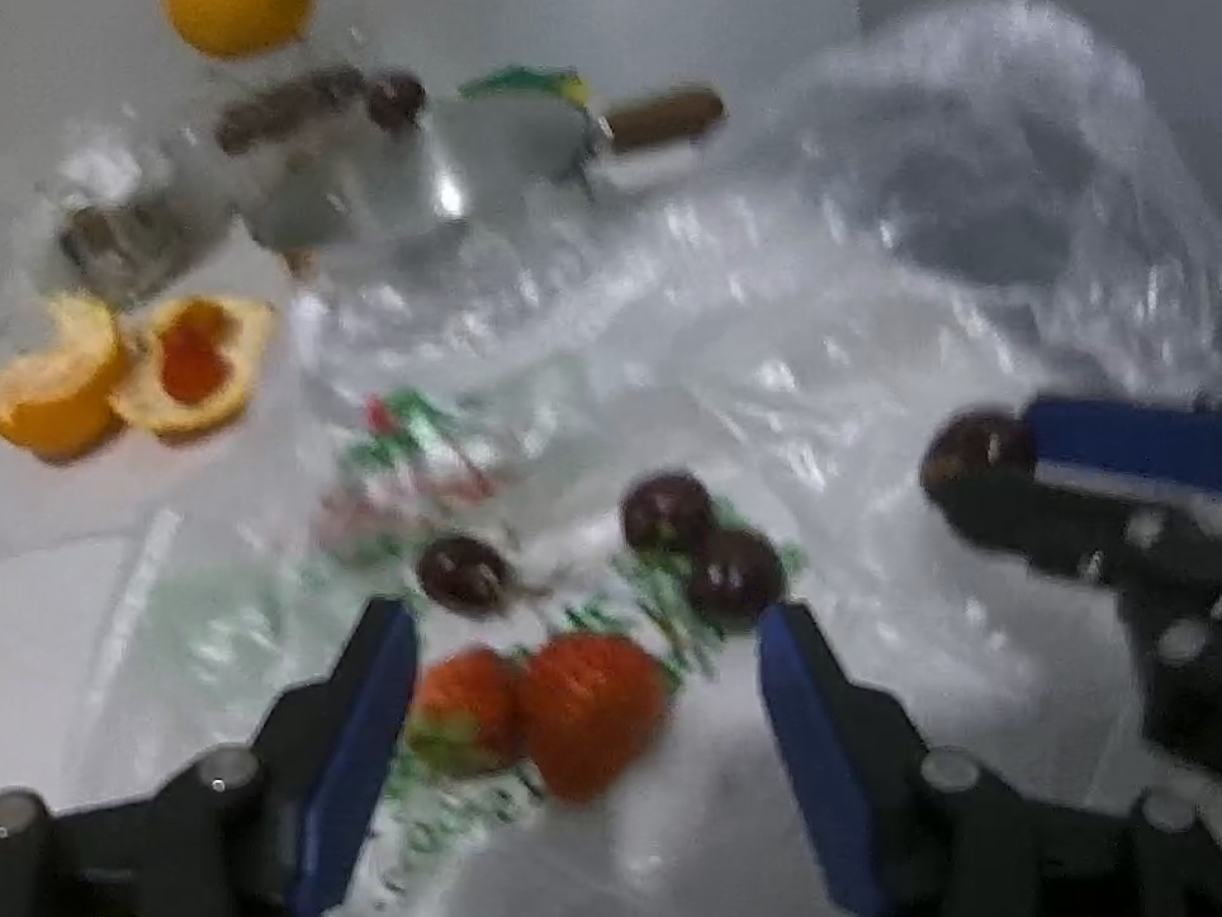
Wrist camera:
In pixel coordinates, is x of the dark cherry at (668, 509) minus x of the half-peeled orange at (50, 401) negative or positive?

positive

If the dark cherry at (668, 509) slid into the half-peeled orange at (50, 401), which way would the half-peeled orange at (50, 401) get knocked from the camera's view, right or left?

left

